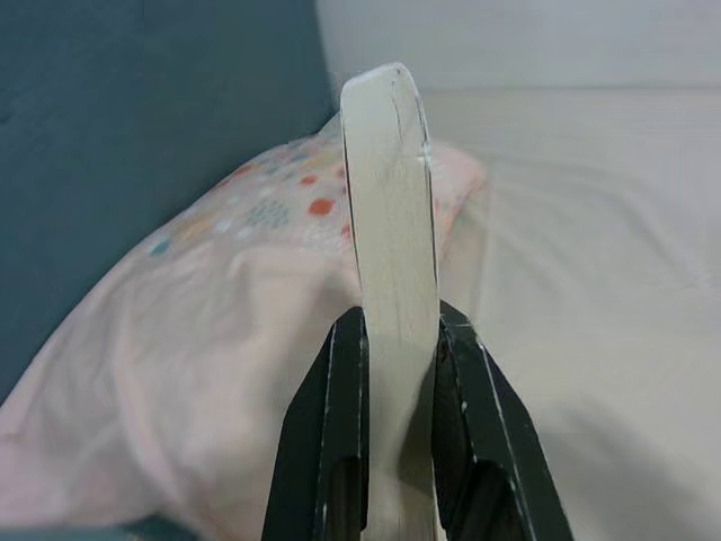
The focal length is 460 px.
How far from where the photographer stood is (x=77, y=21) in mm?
457

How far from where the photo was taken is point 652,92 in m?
0.840

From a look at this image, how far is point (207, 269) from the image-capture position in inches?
18.53

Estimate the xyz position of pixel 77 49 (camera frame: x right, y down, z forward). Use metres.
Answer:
(-0.291, -0.223, 0.460)

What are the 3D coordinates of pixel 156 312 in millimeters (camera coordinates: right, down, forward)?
(-202, 39, 440)

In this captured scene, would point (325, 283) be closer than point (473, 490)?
No

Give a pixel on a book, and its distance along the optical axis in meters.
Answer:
[390,227], 0.090 meters

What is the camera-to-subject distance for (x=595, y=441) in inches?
15.76

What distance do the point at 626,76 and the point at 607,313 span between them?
59.4cm

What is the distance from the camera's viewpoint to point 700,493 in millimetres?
357

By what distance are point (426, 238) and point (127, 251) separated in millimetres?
544

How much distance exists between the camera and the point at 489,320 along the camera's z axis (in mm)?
521

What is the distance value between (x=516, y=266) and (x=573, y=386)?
0.579ft

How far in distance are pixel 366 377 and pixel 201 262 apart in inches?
17.32

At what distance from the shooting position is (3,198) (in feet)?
1.374

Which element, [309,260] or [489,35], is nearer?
[309,260]

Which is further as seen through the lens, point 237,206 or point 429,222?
point 237,206

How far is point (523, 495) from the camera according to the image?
6.1cm
